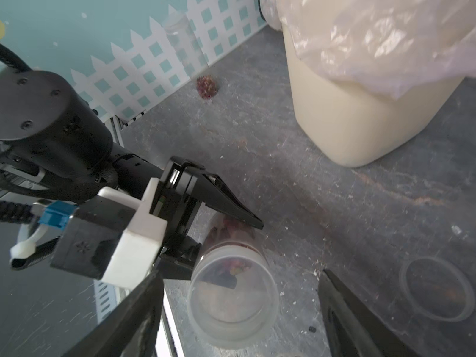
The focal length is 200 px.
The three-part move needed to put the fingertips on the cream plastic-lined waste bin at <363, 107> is 0.134 m to the right, 0.049 m up and 0.169 m forward.
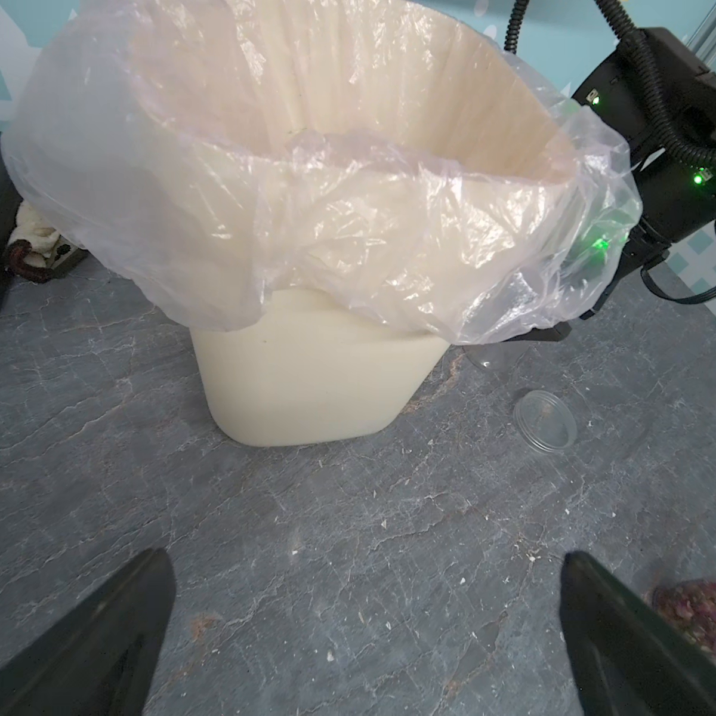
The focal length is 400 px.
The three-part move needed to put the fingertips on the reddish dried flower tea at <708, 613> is 0.271 m to the right, 0.228 m down and 0.129 m forward.
